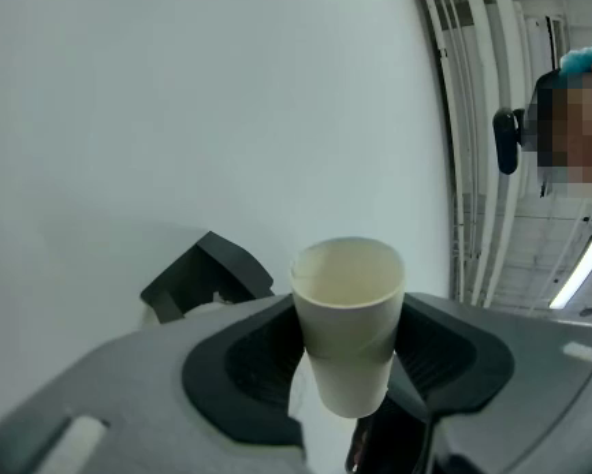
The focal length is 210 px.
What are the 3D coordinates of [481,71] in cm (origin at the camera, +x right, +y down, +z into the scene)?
(112.1, -101.7, 68.2)

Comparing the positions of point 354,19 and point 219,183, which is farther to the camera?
point 354,19

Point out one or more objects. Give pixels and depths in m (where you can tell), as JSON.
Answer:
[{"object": "holder", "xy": [205, 272], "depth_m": 0.232}, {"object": "tube", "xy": [349, 306]}]

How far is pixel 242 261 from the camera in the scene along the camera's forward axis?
0.180 m

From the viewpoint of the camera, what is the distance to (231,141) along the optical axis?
0.244 metres

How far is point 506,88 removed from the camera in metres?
0.647

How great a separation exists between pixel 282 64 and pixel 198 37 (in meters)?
0.131

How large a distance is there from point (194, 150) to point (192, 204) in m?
0.059

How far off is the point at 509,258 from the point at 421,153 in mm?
2382

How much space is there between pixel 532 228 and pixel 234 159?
2764mm

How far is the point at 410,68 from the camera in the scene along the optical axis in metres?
0.601

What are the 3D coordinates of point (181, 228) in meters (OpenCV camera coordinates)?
(-0.128, -0.006, 0.228)

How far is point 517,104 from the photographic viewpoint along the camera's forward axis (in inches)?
25.13

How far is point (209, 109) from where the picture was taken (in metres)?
0.216

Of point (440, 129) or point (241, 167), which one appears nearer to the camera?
point (241, 167)

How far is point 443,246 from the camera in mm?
1463

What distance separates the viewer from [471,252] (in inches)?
70.60

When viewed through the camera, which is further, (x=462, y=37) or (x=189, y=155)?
(x=462, y=37)
